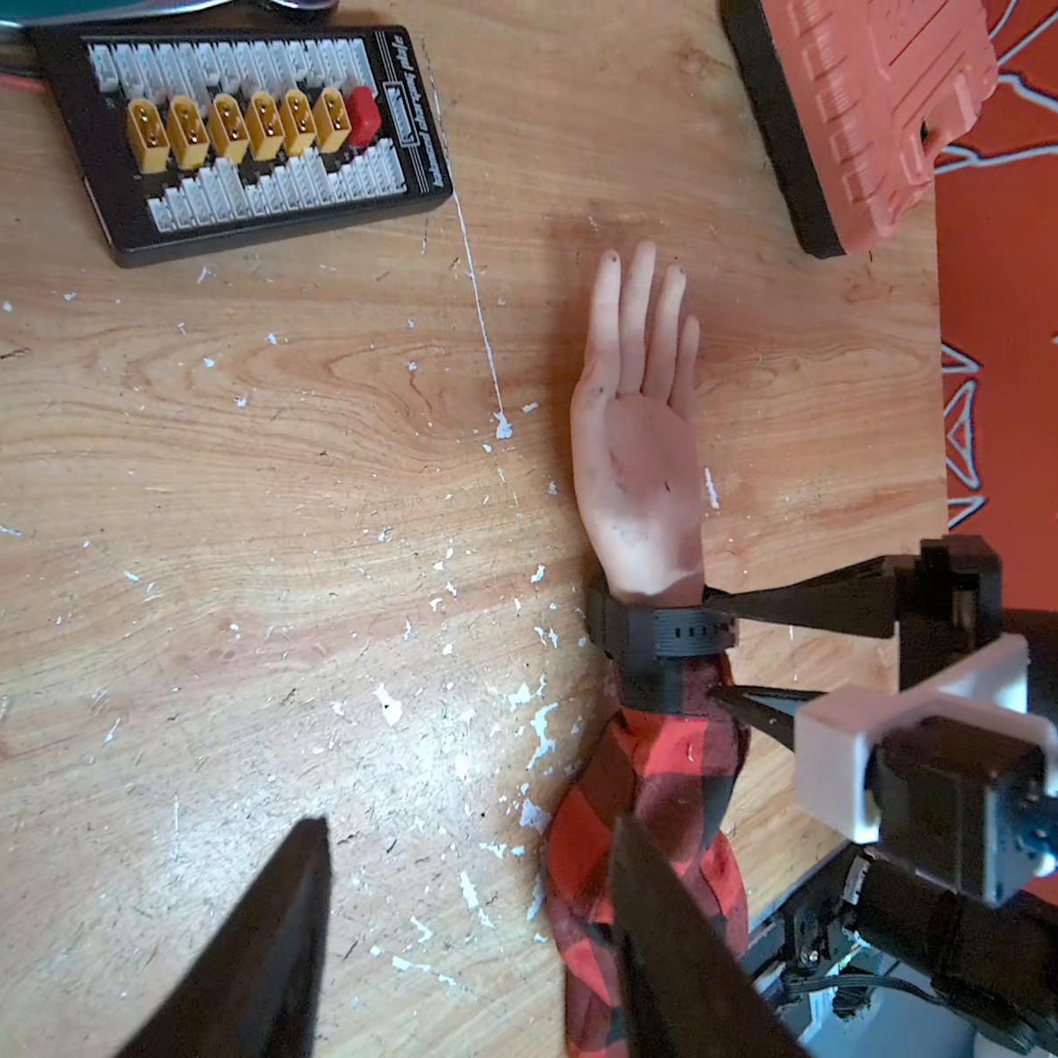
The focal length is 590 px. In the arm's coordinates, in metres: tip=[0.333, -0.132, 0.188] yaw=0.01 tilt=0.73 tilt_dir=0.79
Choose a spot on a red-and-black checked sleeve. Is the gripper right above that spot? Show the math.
Red-and-black checked sleeve: pixel (664, 765)
Where the gripper would land: (237, 654)
Offset right in the image ~ 0.190 m
Offset up in the image ~ -0.065 m
Image right, in the arm's axes = (cos(yaw), sin(yaw)) = (cos(0.01), sin(0.01)) = (1.000, 0.010)
Image up, in the arm's axes = (-sin(yaw), cos(yaw)) = (-0.010, 1.000)
Move = offset right * image right + offset up * image up = 0.190 * (1.000, 0.010) + (-0.065) * (-0.010, 1.000) = (0.191, -0.063) m
Goal = tip + move = (0.333, -0.132) + (0.191, -0.063) = (0.524, -0.195) m
Length of the move = sqrt(0.191**2 + (-0.063)**2) = 0.201 m
Lined up (within 0.02 m)? 0.201 >= 0.02, so no
